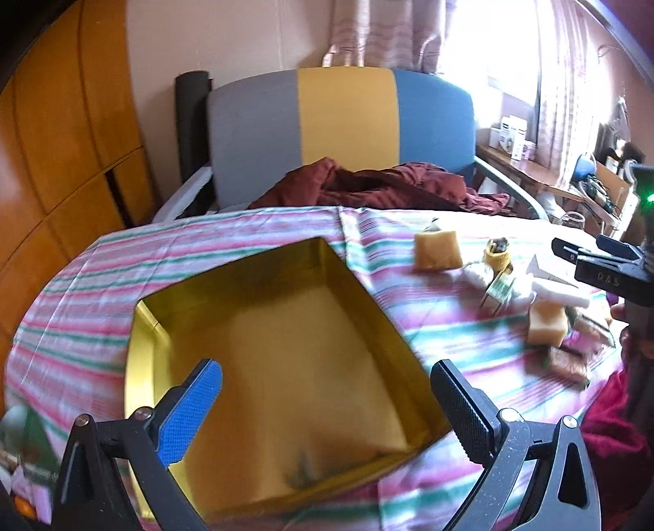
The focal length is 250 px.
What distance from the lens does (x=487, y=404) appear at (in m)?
0.067

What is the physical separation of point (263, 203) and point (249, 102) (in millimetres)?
544

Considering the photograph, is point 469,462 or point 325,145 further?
point 325,145

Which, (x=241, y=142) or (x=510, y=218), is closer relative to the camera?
(x=510, y=218)

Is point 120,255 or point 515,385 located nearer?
point 515,385

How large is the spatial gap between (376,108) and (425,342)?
2.933ft

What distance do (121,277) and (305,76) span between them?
0.903 meters

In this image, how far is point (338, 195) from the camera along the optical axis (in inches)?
22.48

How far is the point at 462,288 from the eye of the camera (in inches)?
12.87

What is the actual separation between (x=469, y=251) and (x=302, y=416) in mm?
375

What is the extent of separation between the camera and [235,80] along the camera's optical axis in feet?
2.641

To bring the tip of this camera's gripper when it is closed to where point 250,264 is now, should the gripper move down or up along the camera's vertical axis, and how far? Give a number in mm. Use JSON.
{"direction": "up", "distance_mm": 63}

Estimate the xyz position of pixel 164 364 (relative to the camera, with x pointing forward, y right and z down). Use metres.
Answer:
(0.258, -0.203, 0.098)

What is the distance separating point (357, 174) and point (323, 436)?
0.579 metres

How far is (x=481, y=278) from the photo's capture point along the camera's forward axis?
29.7 cm

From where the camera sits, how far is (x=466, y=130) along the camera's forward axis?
79.6cm

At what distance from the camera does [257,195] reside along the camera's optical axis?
37.69 inches

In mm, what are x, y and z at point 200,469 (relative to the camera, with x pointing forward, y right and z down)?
(173, -122, 179)

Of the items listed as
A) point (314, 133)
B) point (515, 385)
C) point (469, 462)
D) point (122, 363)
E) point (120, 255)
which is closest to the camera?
point (469, 462)

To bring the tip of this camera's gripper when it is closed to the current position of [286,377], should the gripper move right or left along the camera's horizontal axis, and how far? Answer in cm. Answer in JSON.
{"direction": "left", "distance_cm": 4.0}

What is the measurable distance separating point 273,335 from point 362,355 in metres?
0.106

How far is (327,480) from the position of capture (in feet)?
0.564

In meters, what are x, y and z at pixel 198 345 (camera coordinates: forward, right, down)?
(0.279, -0.158, 0.074)

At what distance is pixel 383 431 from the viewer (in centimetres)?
20.3

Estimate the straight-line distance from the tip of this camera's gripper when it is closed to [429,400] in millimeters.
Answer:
126

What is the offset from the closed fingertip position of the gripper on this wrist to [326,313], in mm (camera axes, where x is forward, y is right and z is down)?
(176, 2, -1)

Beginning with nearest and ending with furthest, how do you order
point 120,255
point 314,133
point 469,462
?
point 469,462 → point 120,255 → point 314,133
